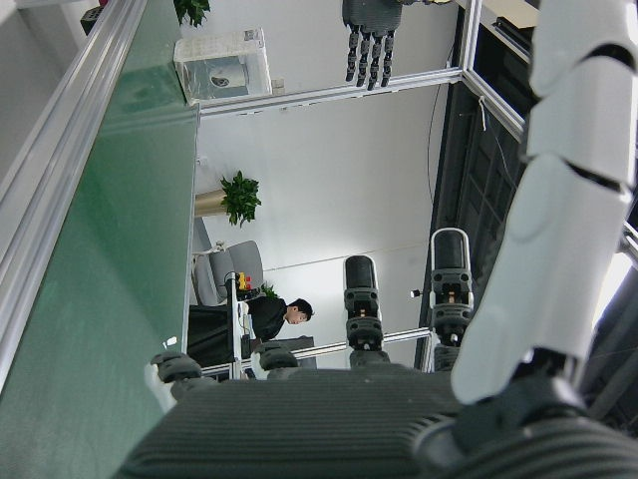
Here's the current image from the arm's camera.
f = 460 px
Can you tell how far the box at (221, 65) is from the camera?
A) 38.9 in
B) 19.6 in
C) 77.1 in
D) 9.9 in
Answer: A) 38.9 in
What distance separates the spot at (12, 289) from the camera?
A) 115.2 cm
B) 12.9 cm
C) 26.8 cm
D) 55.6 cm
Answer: C) 26.8 cm
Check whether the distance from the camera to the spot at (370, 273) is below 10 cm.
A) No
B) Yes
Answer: A) No
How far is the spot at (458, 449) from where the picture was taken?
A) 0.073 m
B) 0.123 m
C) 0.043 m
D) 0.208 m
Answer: A) 0.073 m
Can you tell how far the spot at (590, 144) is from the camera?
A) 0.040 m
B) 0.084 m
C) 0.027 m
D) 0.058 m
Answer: B) 0.084 m
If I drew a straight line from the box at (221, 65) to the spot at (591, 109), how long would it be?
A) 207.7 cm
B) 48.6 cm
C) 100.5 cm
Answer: C) 100.5 cm
